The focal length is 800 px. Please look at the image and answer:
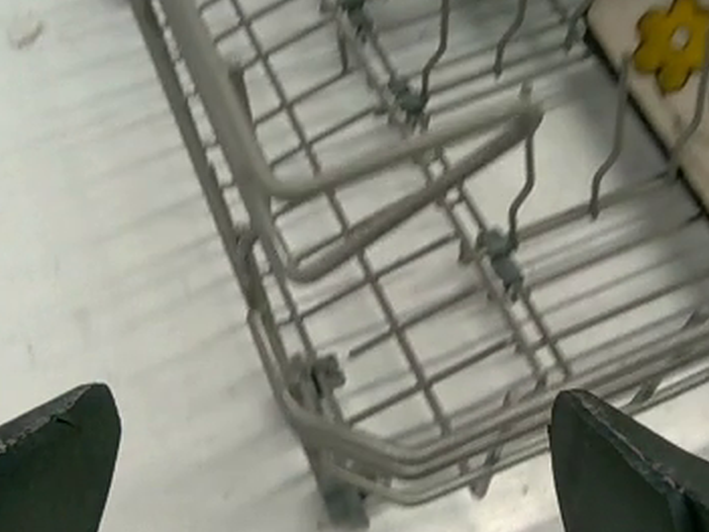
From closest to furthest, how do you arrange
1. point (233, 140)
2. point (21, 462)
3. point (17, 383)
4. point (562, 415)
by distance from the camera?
point (21, 462) < point (562, 415) < point (233, 140) < point (17, 383)

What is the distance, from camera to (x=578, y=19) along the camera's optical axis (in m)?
0.45

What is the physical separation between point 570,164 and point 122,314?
0.26 metres

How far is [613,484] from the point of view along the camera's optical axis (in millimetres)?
111

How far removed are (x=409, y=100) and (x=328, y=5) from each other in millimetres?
91

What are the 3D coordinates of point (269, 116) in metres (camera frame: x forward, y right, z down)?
(0.451, -0.047, -0.083)

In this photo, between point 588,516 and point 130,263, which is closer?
point 588,516

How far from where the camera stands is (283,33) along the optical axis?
48.7 centimetres

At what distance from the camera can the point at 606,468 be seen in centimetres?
11.3

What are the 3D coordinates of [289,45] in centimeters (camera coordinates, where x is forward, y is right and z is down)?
(48.2, -3.8, -13.1)

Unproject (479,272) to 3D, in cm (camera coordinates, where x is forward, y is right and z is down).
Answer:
(39.2, 6.2, 0.3)

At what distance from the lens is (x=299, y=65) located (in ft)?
1.56

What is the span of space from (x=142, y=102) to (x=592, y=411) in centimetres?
42.7

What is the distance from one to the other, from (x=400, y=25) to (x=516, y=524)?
0.30 metres

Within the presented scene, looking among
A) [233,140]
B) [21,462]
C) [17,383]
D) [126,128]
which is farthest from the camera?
[126,128]

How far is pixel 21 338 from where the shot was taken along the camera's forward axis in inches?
16.48

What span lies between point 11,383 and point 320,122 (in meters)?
0.22

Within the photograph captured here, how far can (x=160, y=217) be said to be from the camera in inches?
17.77

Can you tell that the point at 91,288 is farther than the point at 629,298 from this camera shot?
Yes

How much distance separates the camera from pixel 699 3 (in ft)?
1.25

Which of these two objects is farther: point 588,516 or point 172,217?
point 172,217

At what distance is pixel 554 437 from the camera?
14.4 cm

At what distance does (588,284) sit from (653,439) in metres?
0.30
